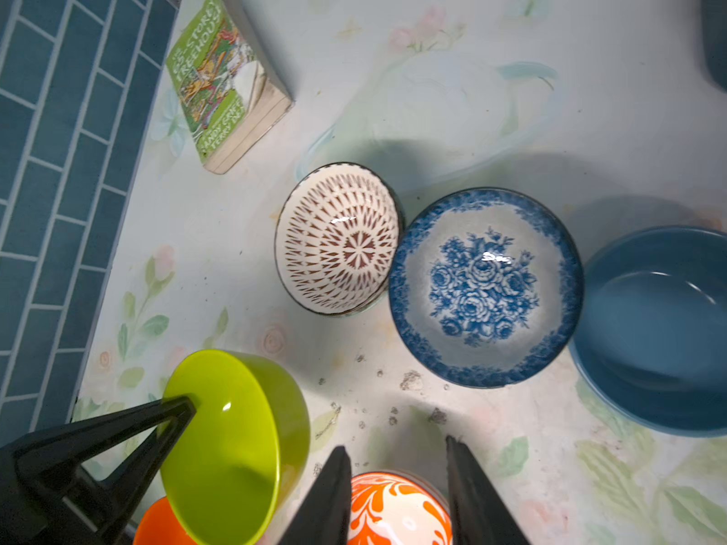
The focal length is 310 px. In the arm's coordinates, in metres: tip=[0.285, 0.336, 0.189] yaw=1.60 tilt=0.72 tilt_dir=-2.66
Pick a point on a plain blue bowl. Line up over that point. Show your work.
Plain blue bowl: pixel (692, 345)
Spot straight below the gripper: (467, 381)
Gap right in the image ≈ 0.149 m
Gap up in the image ≈ 0.031 m
Image right, in the arm's axes = (cos(yaw), sin(yaw)) = (cos(1.60), sin(1.60)) = (-0.029, 1.000)
Image up, in the arm's axes = (-sin(yaw), cos(yaw)) = (-1.000, -0.029)
Move = gap right × image right + gap up × image up = 0.149 × (-0.029, 1.000) + 0.031 × (-1.000, -0.029) = (-0.035, 0.148) m
Goal = tip + move = (0.285, 0.336) + (-0.035, 0.148) = (0.250, 0.484) m
Length of the move = √((-0.035)² + 0.148²) = 0.152 m
Lined up before moving (within 0.02 m)? 0.152 ≥ 0.02, so no
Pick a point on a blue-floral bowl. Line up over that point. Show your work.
Blue-floral bowl: pixel (485, 280)
Spot straight below the gripper: (467, 381)
Gap right in the image ≈ 0.021 m
Gap up in the image ≈ 0.073 m
Image right, in the arm's axes = (cos(yaw), sin(yaw)) = (cos(1.60), sin(1.60)) = (-0.029, 1.000)
Image up, in the arm's axes = (-sin(yaw), cos(yaw)) = (-1.000, -0.029)
Move = gap right × image right + gap up × image up = 0.021 × (-0.029, 1.000) + 0.073 × (-1.000, -0.029) = (-0.074, 0.019) m
Goal = tip + move = (0.285, 0.336) + (-0.074, 0.019) = (0.211, 0.355) m
Length of the move = √((-0.074)² + 0.019²) = 0.076 m
Lined up before moving (within 0.02 m)? 0.076 ≥ 0.02, so no
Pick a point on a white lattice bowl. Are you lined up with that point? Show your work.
White lattice bowl: pixel (340, 220)
Spot straight below the gripper: (467, 381)
Gap right in the image ≈ -0.106 m
Gap up in the image ≈ 0.133 m
Image right, in the arm's axes = (cos(yaw), sin(yaw)) = (cos(1.60), sin(1.60)) = (-0.029, 1.000)
Image up, in the arm's axes = (-sin(yaw), cos(yaw)) = (-1.000, -0.029)
Move = gap right × image right + gap up × image up = -0.106 × (-0.029, 1.000) + 0.133 × (-1.000, -0.029) = (-0.130, -0.110) m
Goal = tip + move = (0.285, 0.336) + (-0.130, -0.110) = (0.155, 0.226) m
Length of the move = √((-0.130)² + (-0.110)²) = 0.170 m
Lined up (within 0.02 m)? 0.170 ≥ 0.02, so no
